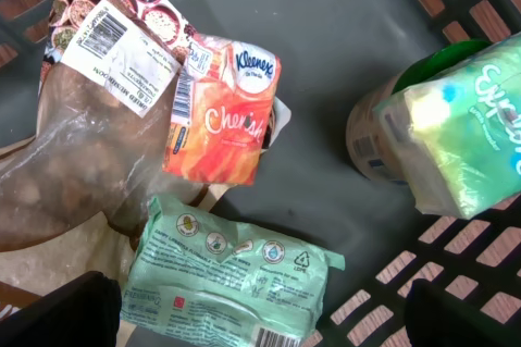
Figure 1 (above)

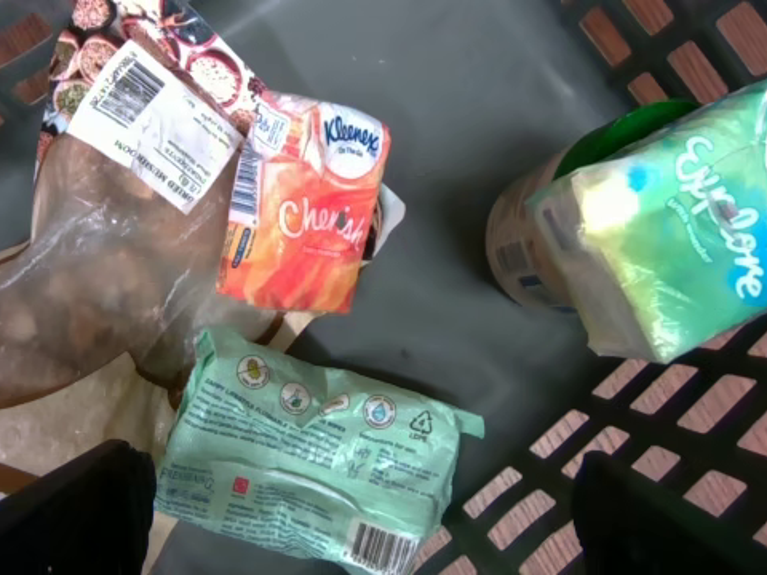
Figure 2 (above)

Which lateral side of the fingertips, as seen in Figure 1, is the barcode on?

Left

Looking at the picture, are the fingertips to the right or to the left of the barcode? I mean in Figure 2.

Right

